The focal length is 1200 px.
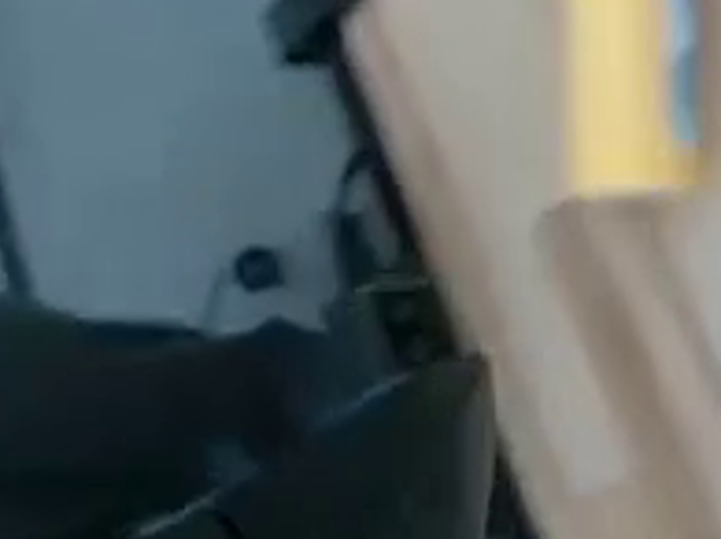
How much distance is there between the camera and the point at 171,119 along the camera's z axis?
79.69 inches

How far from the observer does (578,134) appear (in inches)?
17.05

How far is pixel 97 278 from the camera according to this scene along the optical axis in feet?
7.051

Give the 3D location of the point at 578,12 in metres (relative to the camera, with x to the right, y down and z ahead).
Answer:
(0.078, -0.093, 0.429)

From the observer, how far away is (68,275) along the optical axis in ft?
7.240

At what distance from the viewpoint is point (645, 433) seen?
1.541 ft

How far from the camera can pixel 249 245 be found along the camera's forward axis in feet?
6.195

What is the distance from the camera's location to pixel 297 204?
1.820m

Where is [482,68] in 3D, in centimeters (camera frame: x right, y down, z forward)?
(5.3, -8.7, 52.2)

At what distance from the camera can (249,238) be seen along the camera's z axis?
188.9 centimetres

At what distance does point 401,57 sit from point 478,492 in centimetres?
46.8

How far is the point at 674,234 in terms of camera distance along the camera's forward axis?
1.499ft

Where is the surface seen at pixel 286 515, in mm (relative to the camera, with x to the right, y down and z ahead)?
(-4, 15, 78)

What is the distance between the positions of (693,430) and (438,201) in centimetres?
15.7
